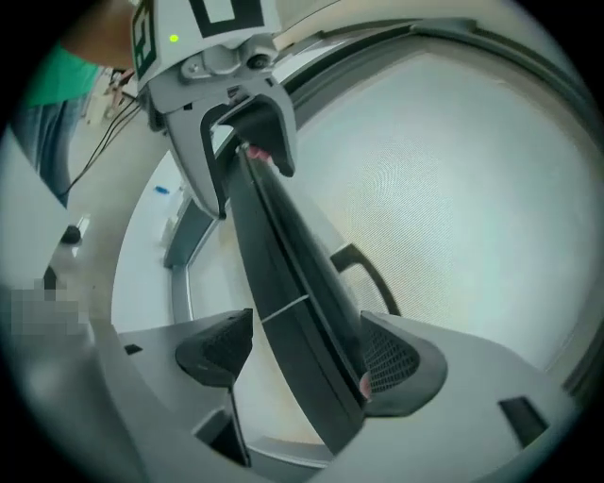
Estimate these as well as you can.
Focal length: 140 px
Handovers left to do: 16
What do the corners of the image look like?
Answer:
Dark and rounded off
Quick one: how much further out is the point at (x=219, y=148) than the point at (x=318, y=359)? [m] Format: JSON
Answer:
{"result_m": 0.229}
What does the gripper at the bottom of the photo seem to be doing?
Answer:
Holding a long black object
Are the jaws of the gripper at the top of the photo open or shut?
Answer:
Open
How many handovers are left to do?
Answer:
There are 16 handovers left to do.
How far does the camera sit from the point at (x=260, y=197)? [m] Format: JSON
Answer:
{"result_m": 0.228}
